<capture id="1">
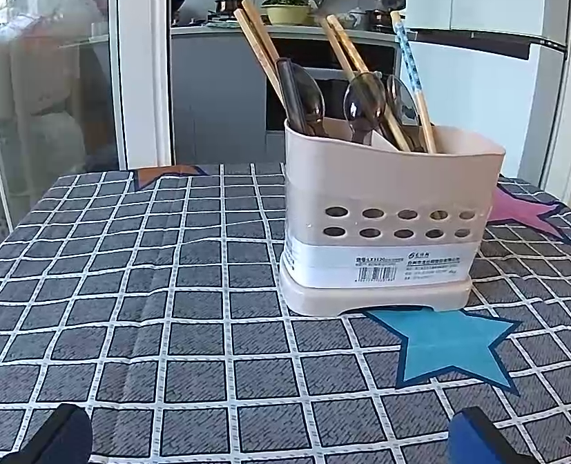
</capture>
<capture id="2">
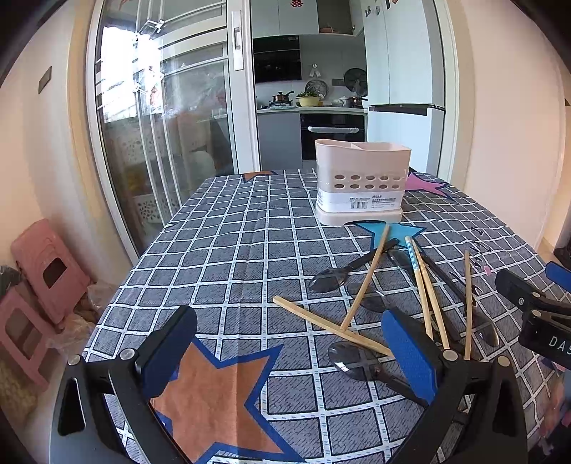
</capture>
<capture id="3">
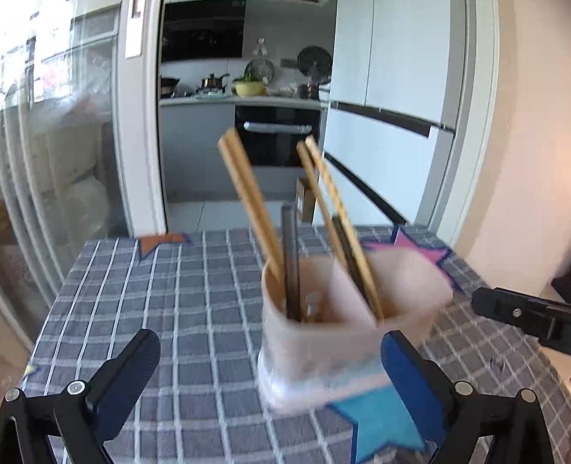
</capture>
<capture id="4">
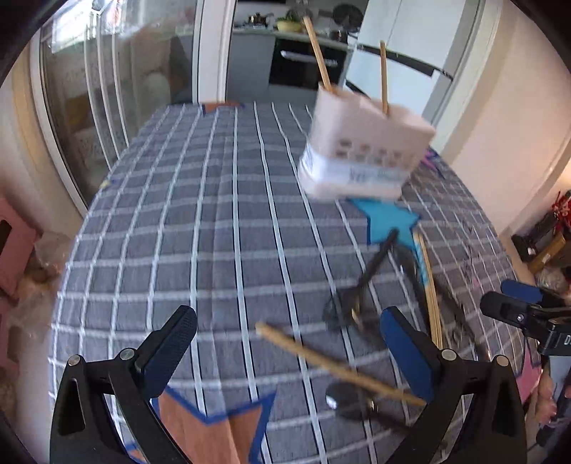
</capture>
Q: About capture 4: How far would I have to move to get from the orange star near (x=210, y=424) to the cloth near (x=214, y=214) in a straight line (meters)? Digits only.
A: 0.207
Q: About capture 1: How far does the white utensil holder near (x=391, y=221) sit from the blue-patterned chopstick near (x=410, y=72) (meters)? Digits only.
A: 0.138
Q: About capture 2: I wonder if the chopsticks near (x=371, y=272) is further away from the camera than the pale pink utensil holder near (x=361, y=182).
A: no
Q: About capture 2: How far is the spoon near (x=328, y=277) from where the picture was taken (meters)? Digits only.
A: 0.253
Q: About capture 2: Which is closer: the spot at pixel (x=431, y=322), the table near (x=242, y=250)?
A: spot at pixel (x=431, y=322)
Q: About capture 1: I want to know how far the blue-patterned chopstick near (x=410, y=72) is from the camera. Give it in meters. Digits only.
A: 0.326
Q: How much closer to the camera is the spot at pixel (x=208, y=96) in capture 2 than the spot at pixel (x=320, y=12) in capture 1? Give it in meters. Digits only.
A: 1.645
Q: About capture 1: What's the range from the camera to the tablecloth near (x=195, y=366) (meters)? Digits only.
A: 0.254
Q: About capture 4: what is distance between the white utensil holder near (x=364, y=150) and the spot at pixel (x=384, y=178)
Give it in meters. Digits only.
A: 0.060
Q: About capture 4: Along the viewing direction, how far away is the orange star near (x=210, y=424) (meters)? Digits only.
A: 0.117
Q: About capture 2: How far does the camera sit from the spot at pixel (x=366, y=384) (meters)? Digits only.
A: 0.142
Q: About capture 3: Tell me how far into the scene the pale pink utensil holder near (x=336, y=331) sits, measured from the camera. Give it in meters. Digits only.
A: 0.152
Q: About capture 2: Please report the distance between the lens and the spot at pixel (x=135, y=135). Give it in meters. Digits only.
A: 0.612
